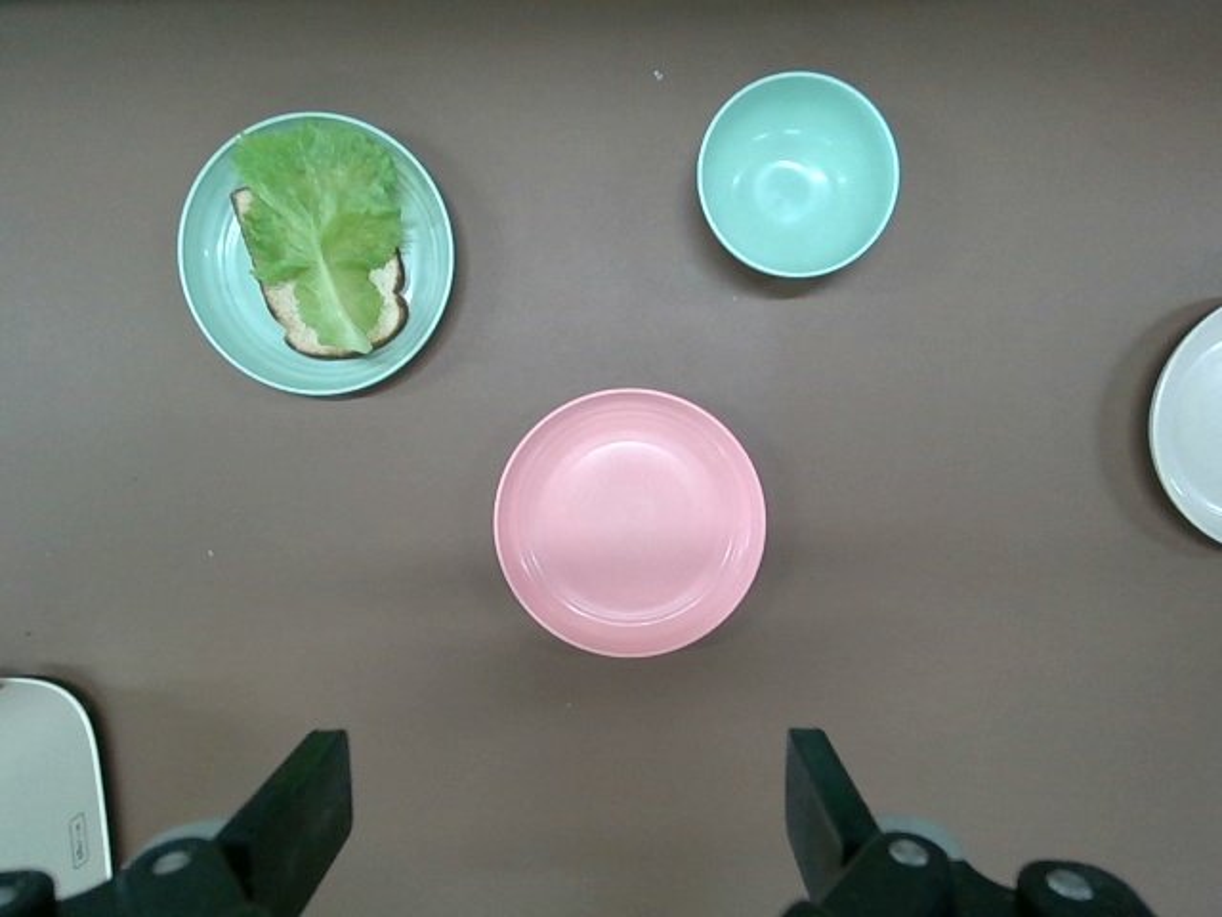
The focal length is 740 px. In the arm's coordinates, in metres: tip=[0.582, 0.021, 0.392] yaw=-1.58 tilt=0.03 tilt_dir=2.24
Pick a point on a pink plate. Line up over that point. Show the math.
Pink plate: at (631, 497)
Where the gripper would land: (615, 493)
Gap right in the image ≈ 0.011 m
Gap up in the image ≈ -0.003 m
Image right, in the arm's axes = (cos(yaw), sin(yaw)) = (cos(-1.58), sin(-1.58)) = (-0.009, -1.000)
Image up, in the arm's axes = (-sin(yaw), cos(yaw)) = (1.000, -0.009)
Move = gap right * image right + gap up * image up = 0.011 * (-0.009, -1.000) + (-0.003) * (1.000, -0.009) = (-0.003, -0.011) m
Target = tip + move = (0.582, 0.021) + (-0.003, -0.011) = (0.579, 0.010) m
Length of the move = sqrt((-0.003)^2 + (-0.011)^2) = 0.011 m
Lined up before the move (within 0.02 m)? 0.011 < 0.02, so yes
